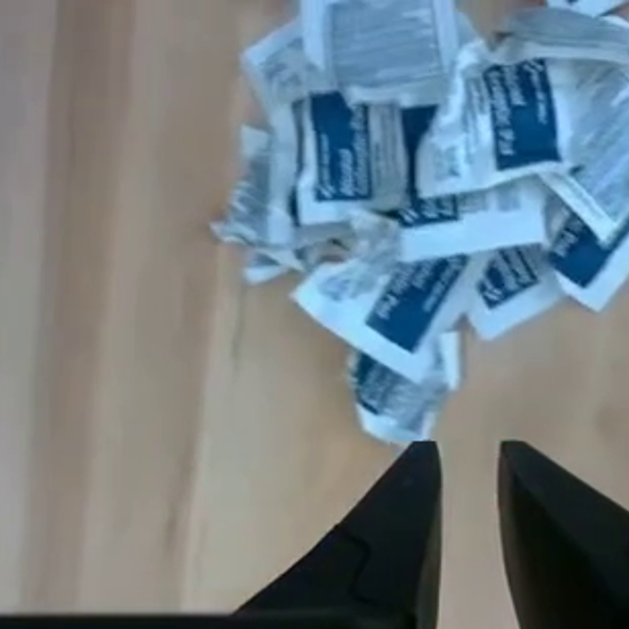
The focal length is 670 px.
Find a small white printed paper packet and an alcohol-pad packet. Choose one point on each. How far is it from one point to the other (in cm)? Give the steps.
Small white printed paper packet: at (519, 293), depth ≈ 21.7 cm
Alcohol-pad packet: at (407, 305), depth ≈ 21.5 cm
Gap in the image plane ≈ 3.7 cm
Depth gap = 21.7 - 21.5 = 0.2 cm
Total distance = √(gap in the image plane² + depth gap²) = √(3.7² + 0.2²) = 3.7 cm
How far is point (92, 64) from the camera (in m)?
0.249
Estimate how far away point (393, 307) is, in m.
0.215
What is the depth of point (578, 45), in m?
0.192
